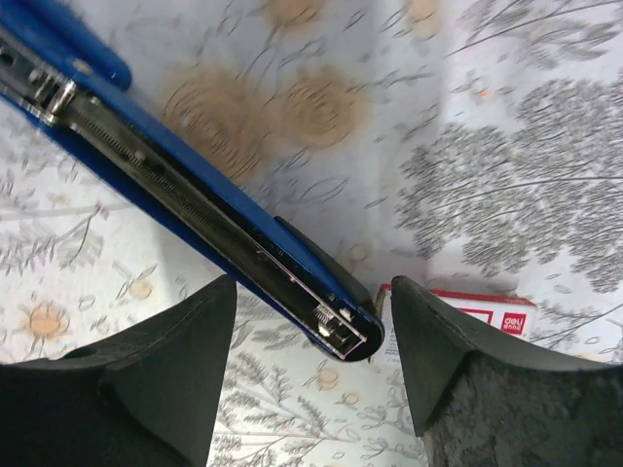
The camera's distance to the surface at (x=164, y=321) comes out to 0.097 m.
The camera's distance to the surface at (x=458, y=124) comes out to 0.151 m.
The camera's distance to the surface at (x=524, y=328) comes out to 0.184 m.
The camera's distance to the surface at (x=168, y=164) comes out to 0.126 m.
